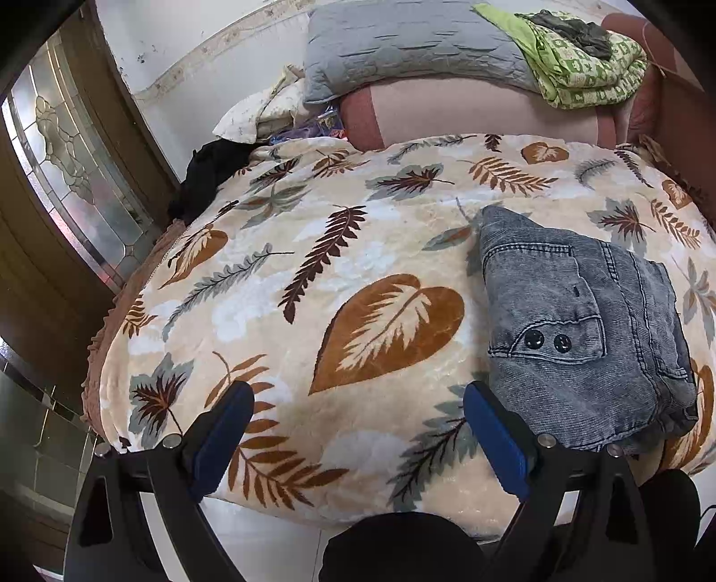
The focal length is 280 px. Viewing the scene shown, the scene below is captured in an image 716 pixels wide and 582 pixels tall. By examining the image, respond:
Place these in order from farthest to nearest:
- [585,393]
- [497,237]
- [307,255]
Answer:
[307,255], [497,237], [585,393]

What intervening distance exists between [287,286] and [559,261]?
0.304 meters

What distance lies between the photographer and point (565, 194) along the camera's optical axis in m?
0.328

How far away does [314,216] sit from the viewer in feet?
1.407

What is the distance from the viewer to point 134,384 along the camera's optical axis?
30.2 centimetres

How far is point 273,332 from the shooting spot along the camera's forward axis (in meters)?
0.292

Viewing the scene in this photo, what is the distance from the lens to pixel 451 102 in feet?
1.651

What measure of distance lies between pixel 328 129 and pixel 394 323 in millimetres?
619

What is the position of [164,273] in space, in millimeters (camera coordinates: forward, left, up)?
(463, 396, 71)

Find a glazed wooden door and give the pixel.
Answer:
(67,179)

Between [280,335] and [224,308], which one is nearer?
[280,335]

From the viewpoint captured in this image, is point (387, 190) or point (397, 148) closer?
point (387, 190)

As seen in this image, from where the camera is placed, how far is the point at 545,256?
0.671 feet

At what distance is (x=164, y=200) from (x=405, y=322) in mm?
1238

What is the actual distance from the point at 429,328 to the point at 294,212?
327mm

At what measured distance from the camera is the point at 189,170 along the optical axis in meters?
0.627

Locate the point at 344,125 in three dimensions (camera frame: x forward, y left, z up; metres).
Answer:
(0.619, 0.033, 0.489)

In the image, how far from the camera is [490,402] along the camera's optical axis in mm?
92
